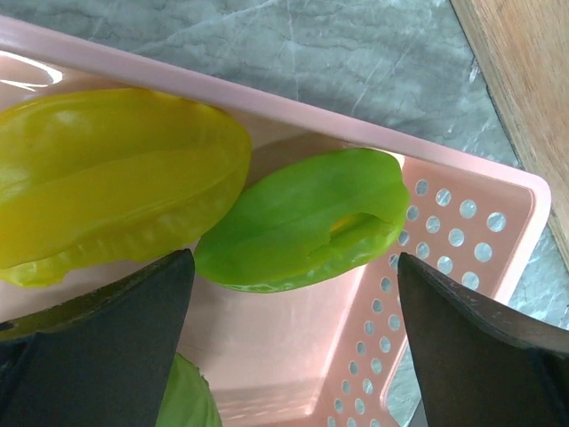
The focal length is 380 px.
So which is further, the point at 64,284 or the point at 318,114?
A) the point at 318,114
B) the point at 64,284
B) the point at 64,284

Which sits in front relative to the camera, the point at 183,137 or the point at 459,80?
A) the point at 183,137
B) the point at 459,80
A) the point at 183,137

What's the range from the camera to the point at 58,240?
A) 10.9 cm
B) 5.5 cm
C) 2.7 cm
A) 10.9 cm

